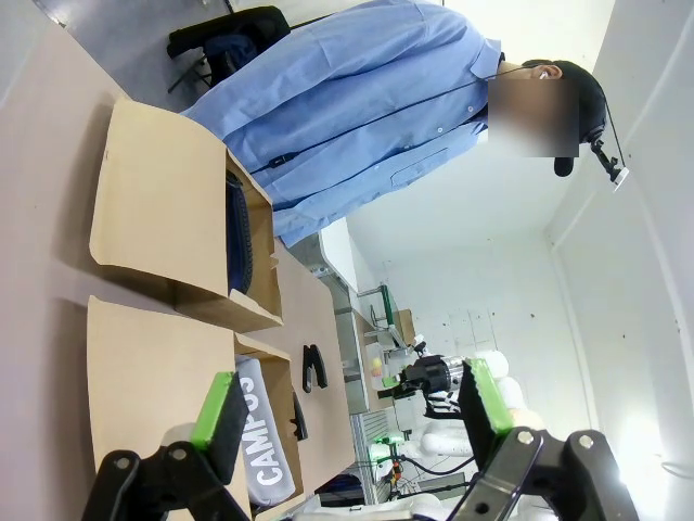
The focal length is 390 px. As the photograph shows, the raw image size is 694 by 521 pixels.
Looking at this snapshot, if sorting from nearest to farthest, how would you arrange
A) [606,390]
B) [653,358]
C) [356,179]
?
[356,179] < [653,358] < [606,390]

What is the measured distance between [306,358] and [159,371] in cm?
61.0

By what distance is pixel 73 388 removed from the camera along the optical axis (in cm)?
29.3

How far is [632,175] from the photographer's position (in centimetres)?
242.2

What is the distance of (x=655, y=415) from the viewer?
2.196 metres

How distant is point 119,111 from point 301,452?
722 mm

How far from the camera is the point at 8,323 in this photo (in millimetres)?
236

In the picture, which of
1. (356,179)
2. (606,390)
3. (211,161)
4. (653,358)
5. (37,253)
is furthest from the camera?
(606,390)

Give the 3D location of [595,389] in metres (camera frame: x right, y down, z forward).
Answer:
(2.457, 1.210, 3.208)

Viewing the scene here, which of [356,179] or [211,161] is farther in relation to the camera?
[356,179]

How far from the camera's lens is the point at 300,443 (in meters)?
0.782

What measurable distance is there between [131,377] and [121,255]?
0.118 meters

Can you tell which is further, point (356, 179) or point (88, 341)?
point (356, 179)

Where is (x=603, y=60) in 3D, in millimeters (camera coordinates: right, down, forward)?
(2115, -1695, 2430)

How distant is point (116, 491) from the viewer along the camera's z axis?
73mm

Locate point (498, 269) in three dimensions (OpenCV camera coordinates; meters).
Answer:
(1.627, 0.037, 4.016)

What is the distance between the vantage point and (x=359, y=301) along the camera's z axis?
231.9cm

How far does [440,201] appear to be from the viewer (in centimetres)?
362.4

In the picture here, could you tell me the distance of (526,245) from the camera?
4.068m

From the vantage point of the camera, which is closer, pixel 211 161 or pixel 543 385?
pixel 211 161

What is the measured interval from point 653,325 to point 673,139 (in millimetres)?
1375

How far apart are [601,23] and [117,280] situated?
137.97 inches

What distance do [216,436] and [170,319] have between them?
31.4 cm
